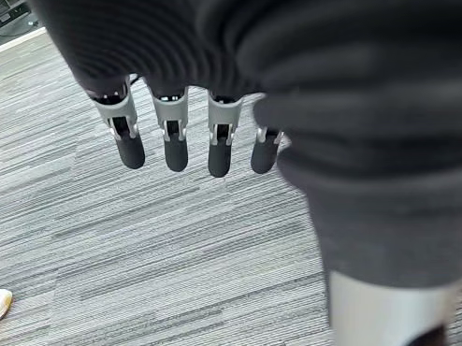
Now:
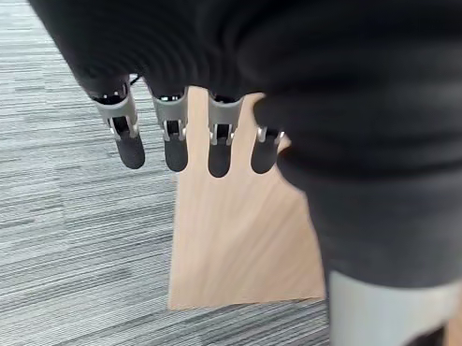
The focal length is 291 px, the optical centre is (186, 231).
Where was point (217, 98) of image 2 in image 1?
on the gripper
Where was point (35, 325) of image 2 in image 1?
[217, 279]
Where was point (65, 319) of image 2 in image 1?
[244, 273]
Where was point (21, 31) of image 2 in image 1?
hidden
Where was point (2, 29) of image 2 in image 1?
hidden
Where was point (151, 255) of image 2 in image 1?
hidden
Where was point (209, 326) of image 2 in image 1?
hidden
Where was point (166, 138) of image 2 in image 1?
on the gripper
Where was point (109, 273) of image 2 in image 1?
[282, 228]
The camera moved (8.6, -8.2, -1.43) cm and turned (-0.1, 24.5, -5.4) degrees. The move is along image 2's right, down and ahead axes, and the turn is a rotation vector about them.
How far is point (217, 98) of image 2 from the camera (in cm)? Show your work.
Same point in image 1: it moves with the camera, so can't triangulate
Depth ≈ 12.7 cm
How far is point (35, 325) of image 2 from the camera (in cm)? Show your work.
Same point in image 1: (217, 279)
Lens distortion: small
Corrected for the turn = (217, 279) rotated by (0.1, -24.5, 5.4) degrees = (84, 278)
Shift in x = 84 - 35 = 49 px
Pixels from centre = 84 - 186 = -102 px
Depth = (focal length * move right - pixels from centre * move ahead) / shift = (291 * 8.6 - (-102) * (-1.43)) / 49 = (2502.6 - 145.86) / 49 = 2356.74 / 49 = 48.1 cm
